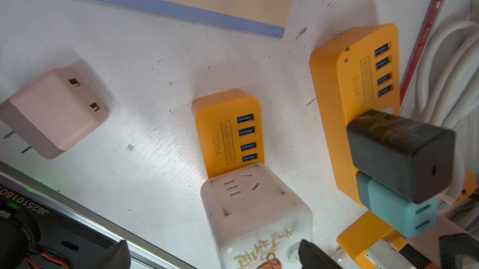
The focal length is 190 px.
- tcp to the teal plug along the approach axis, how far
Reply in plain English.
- Roughly 4.3 centimetres.
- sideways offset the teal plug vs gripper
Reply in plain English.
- Roughly 15.3 centimetres to the right for the teal plug.
